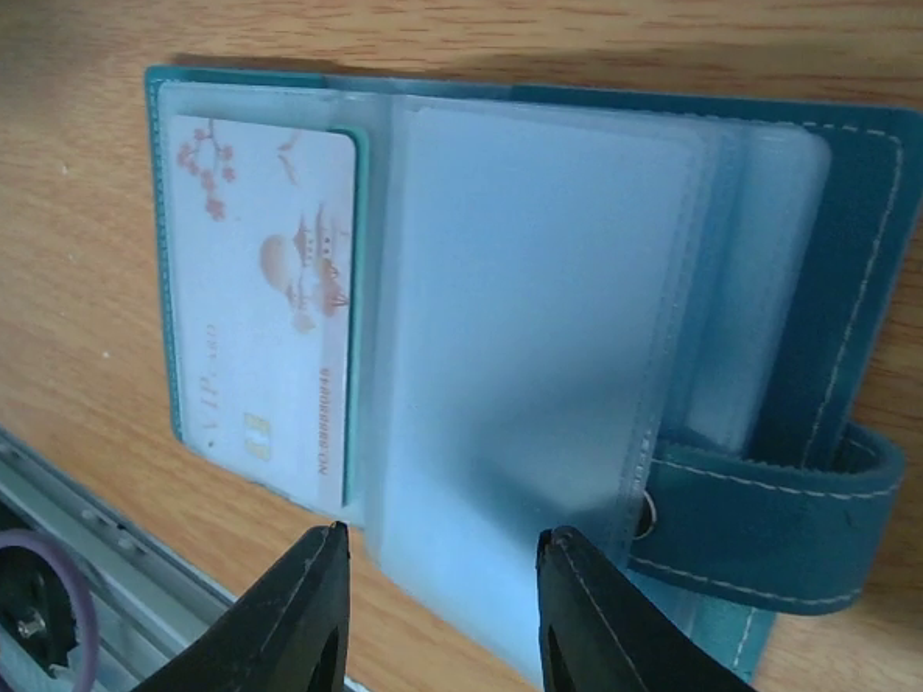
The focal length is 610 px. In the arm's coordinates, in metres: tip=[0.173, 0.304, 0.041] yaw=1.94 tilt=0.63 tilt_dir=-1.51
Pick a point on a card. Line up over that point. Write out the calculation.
Card: pixel (259, 195)
Where the gripper would land: (482, 525)
Gap right in the image ≈ -0.059 m
Gap up in the image ≈ 0.054 m
Image right, in the arm's axes = (cos(yaw), sin(yaw)) = (cos(1.94), sin(1.94)) = (-0.361, 0.933)
Image up, in the arm's axes = (-sin(yaw), cos(yaw)) = (-0.933, -0.361)
Move = gap right · image right + gap up · image up = -0.059 · (-0.361, 0.933) + 0.054 · (-0.933, -0.361) = (-0.029, -0.075) m
Target = tip + move = (0.173, 0.304) + (-0.029, -0.075) = (0.144, 0.229) m
Length of the move = √((-0.029)² + (-0.075)²) = 0.080 m
Lined up to begin with (within 0.02 m)? 0.080 ≥ 0.02, so no
